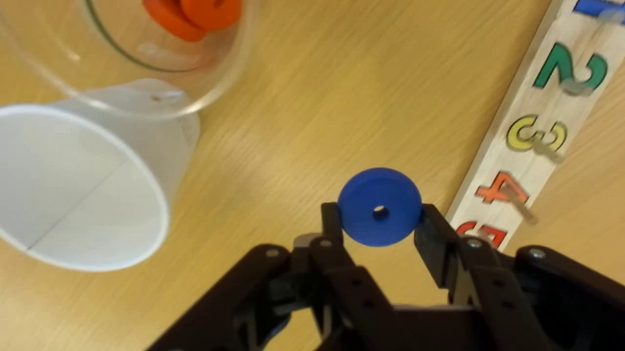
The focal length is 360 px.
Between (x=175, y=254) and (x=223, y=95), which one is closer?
(x=223, y=95)

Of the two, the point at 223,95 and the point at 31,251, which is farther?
the point at 223,95

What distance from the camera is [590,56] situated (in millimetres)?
220

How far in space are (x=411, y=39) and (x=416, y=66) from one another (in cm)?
1.8

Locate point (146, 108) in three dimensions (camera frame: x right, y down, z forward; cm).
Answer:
(-8.3, -3.4, 17.7)

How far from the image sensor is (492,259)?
0.115 m

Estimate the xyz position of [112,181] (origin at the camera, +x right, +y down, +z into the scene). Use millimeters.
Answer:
(-130, 2, 231)

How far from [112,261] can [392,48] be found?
0.666 feet

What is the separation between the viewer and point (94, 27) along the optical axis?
22.8 centimetres

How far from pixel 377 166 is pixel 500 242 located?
122mm

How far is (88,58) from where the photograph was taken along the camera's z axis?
23.7 centimetres

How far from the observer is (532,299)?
0.116 metres

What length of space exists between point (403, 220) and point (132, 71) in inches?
7.97

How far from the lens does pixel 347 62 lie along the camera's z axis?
235mm

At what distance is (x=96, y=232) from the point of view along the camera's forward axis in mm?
195

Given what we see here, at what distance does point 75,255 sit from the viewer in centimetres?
18.2

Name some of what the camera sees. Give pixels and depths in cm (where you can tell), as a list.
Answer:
- small blue ring (381, 187)
- wooden board (548, 103): 23.4 cm
- orange rings (213, 12)

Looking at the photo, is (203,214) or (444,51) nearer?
(444,51)
